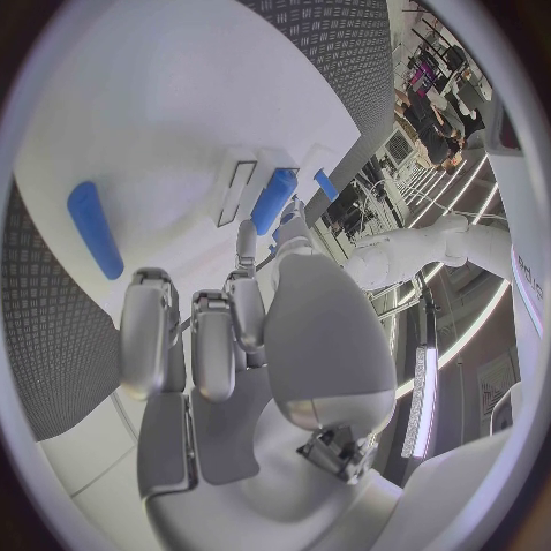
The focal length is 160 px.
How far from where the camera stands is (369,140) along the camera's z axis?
0.296m

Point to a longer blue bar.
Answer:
[95, 228]

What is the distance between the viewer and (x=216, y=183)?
102mm

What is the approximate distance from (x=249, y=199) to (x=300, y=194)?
142mm

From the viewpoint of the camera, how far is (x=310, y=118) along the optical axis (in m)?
0.112

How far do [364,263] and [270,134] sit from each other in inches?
11.66

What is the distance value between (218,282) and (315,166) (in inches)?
9.33

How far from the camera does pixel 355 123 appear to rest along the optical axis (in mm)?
181

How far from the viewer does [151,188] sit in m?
0.063

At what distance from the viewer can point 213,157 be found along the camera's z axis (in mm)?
82

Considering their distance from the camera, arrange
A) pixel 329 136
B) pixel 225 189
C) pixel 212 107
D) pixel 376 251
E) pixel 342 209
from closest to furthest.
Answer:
pixel 212 107 → pixel 225 189 → pixel 329 136 → pixel 376 251 → pixel 342 209

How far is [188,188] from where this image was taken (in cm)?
8.5

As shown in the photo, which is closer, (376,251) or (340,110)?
(340,110)

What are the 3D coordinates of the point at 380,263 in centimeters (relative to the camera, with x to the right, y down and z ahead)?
(24.3, -2.2, 31.1)

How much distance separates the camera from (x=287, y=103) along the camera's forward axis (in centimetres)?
8.4

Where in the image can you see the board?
(150,126)

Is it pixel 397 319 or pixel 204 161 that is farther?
pixel 397 319

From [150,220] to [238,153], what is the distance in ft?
0.220

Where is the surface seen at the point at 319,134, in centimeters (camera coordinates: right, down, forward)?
(5.1, -12.7, 14.4)
